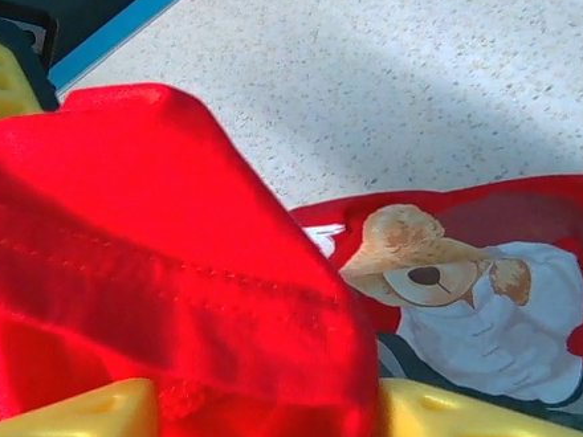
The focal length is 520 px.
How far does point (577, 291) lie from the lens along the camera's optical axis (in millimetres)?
287

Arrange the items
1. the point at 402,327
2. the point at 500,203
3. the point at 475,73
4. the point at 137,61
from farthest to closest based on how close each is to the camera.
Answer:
the point at 137,61 > the point at 475,73 > the point at 500,203 > the point at 402,327

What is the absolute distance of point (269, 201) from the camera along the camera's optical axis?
95mm

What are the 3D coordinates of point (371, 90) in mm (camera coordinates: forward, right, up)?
(443, 67, 108)

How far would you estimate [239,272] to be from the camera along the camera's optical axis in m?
0.092

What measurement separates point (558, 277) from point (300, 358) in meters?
0.243

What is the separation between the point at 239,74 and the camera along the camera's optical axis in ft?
1.689

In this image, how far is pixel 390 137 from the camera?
411 millimetres

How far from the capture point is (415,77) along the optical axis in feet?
1.426

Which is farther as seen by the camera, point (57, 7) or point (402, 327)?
point (57, 7)

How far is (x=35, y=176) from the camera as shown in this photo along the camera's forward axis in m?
0.093

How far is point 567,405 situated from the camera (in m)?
0.262

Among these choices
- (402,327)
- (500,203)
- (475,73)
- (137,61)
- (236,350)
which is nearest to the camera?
(236,350)

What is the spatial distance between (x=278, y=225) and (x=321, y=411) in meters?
0.033

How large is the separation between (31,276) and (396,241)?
275 mm

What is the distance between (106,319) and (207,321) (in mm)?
17

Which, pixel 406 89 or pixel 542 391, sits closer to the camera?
pixel 542 391

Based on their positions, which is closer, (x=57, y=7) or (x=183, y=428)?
(x=183, y=428)

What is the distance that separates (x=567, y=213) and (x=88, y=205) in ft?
0.971

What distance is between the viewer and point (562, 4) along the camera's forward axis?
423 millimetres

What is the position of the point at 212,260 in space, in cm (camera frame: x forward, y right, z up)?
(9.2, -1.4, -0.7)

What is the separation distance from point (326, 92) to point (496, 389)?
28.5cm

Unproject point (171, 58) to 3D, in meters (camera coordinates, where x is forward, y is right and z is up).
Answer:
(0.569, -0.134, 0.178)
